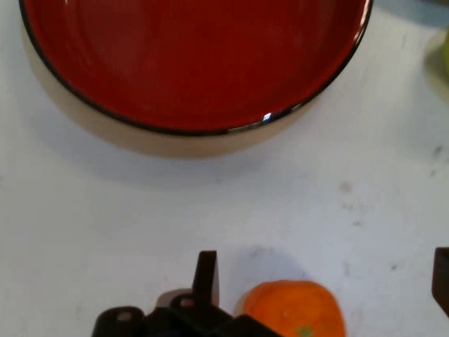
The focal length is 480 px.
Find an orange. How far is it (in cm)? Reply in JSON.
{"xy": [296, 309], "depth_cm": 26.8}
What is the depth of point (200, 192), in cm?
33.4
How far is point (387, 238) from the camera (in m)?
0.33
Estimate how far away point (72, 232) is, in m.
0.32
